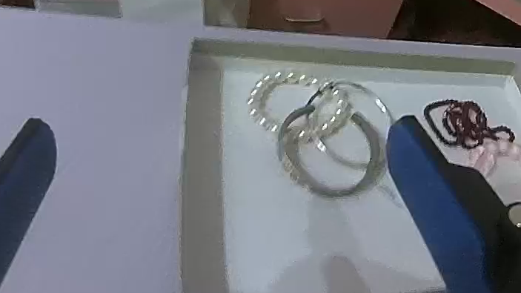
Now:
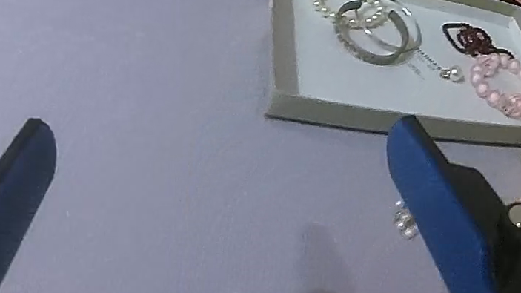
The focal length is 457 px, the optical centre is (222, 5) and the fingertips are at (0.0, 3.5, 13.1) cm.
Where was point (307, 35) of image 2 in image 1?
[240, 163]
